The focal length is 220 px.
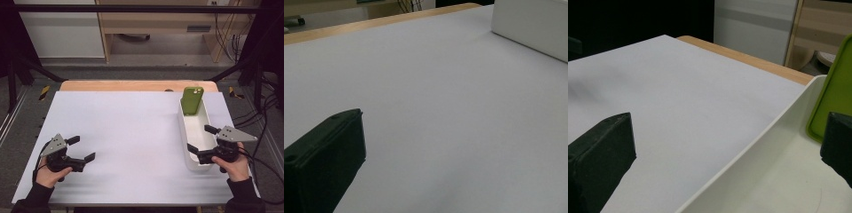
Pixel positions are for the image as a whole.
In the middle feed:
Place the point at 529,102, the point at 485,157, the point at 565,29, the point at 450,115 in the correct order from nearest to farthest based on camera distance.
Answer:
1. the point at 485,157
2. the point at 450,115
3. the point at 529,102
4. the point at 565,29

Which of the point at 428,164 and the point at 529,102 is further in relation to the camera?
the point at 529,102

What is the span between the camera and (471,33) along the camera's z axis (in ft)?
1.421

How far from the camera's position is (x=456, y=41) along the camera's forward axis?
39.9 centimetres

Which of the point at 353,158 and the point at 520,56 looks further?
the point at 520,56

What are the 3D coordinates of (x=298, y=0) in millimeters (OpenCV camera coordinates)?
(-688, -577, 1225)

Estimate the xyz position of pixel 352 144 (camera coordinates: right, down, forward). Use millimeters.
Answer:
(-28, 15, 86)

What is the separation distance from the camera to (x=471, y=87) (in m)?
0.286

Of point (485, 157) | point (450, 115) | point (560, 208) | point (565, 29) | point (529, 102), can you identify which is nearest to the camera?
point (560, 208)

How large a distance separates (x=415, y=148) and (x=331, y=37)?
281 mm

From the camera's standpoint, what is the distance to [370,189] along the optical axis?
172 mm

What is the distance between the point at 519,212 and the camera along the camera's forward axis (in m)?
0.159

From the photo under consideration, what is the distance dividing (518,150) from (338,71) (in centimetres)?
24.5

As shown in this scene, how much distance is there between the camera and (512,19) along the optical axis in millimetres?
393

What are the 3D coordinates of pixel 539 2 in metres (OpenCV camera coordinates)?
(0.191, -0.176, 0.344)

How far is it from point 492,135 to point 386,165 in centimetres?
10.8

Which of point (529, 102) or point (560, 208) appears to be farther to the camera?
point (529, 102)

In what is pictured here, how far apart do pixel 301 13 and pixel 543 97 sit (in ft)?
4.608

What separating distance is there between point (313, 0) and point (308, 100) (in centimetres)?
128.0

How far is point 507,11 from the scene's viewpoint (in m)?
0.392

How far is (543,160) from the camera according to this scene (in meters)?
0.197

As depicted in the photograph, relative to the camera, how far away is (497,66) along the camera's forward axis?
33.5 centimetres

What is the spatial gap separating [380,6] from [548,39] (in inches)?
69.92
